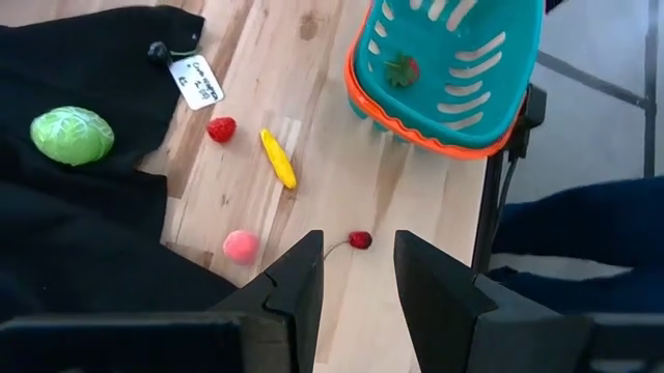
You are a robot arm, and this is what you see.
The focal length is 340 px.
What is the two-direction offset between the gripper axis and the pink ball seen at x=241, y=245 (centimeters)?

left 9.5 centimeters and down 9.6 centimeters

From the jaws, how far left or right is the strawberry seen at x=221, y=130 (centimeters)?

left 11.8 centimeters

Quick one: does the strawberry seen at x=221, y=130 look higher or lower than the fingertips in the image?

higher

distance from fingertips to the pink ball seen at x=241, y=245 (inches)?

8.6 inches

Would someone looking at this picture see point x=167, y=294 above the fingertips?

no

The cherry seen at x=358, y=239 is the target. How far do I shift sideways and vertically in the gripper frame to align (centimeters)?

right 1.4 centimeters and down 11.0 centimeters

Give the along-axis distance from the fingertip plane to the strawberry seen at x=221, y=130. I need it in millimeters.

222 millimeters

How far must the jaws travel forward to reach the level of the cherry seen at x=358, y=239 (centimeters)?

20.8 centimeters

